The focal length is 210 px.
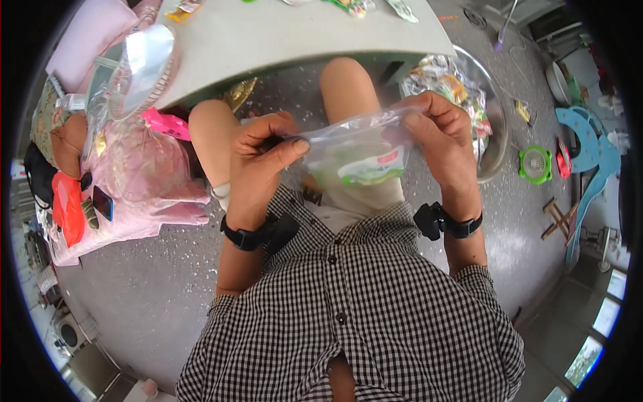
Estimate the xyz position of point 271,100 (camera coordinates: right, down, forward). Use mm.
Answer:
(-211, -416, 752)

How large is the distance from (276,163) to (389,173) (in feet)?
0.487

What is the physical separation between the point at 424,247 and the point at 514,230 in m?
0.756

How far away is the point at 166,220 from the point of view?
47.3 centimetres

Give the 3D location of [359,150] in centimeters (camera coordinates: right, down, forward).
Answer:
(4.7, -6.6, 25.9)

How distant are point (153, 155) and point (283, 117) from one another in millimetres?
474

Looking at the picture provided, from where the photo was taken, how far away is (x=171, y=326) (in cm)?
83.1

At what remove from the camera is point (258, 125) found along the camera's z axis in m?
0.178

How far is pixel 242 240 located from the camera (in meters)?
0.251

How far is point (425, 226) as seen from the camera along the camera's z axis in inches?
10.10

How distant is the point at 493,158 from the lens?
2.248 ft

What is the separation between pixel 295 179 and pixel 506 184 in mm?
1193

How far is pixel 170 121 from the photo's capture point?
351 millimetres

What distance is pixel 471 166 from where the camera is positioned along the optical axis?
17.3 cm

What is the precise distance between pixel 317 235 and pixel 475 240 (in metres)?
0.266

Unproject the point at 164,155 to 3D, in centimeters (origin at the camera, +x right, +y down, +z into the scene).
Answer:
(-44.6, -12.9, 43.9)

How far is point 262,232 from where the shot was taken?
0.274 m
